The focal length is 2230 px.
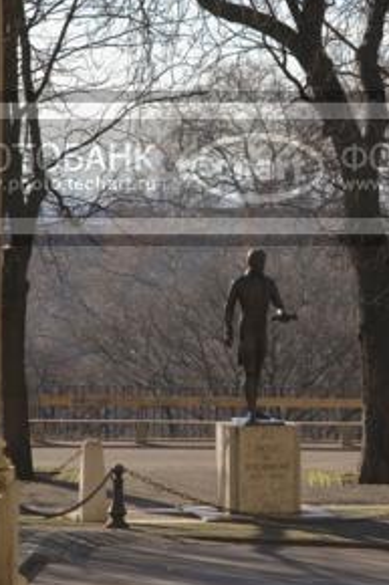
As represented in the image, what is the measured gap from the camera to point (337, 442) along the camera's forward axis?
5861 cm

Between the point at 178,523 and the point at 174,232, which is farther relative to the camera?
the point at 174,232

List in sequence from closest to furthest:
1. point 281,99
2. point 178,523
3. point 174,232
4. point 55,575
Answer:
point 55,575
point 178,523
point 281,99
point 174,232

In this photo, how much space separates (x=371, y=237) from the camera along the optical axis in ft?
122

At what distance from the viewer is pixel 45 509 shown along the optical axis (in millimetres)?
34429

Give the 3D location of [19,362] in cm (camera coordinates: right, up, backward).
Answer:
(-297, -117, -3793)

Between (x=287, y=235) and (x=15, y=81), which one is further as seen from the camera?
(x=287, y=235)

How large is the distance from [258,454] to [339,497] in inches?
165

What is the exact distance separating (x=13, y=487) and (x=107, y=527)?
560 inches

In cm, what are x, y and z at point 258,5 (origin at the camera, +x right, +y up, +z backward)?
(106, 474, -3656)

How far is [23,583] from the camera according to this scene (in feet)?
60.9

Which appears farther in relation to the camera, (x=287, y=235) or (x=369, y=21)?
(x=287, y=235)

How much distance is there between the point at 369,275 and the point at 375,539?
8.75 m

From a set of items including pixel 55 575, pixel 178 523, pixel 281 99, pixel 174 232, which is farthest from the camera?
pixel 174 232

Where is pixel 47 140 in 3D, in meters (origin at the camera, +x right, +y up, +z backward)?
(-2.52, 2.61, -38.14)

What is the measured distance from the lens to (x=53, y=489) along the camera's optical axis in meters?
37.7

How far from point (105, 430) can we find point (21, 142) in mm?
33668

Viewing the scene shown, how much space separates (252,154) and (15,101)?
19.4 ft

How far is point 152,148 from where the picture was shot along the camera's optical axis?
43.0 metres

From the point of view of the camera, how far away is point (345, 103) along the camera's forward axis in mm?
35776

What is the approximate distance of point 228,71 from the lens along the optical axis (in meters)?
38.2

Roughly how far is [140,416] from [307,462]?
2604cm

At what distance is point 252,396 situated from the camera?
3457 centimetres
